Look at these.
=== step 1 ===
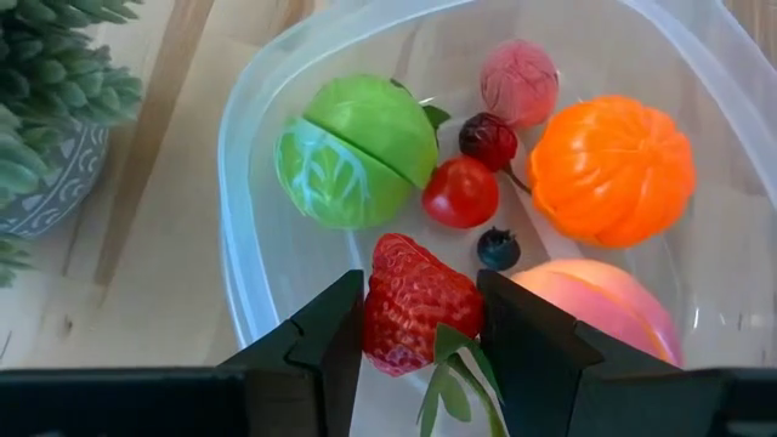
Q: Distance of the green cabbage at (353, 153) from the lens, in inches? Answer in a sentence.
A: Looking through the camera, the green cabbage at (353, 153) is about 4.7 inches away.
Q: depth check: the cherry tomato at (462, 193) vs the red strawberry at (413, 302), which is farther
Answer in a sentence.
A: From the camera's viewpoint, the farther of the cherry tomato at (462, 193) and the red strawberry at (413, 302) is the cherry tomato.
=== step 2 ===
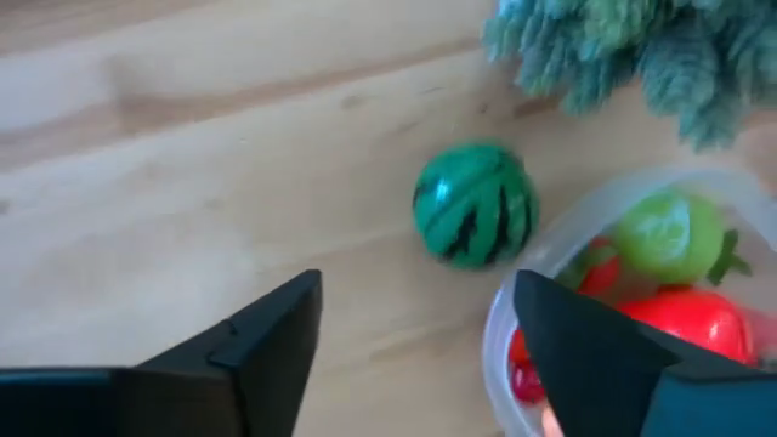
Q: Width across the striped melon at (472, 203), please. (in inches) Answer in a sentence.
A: A grasp on the striped melon at (472, 203) requires a jaw opening of about 2.5 inches.
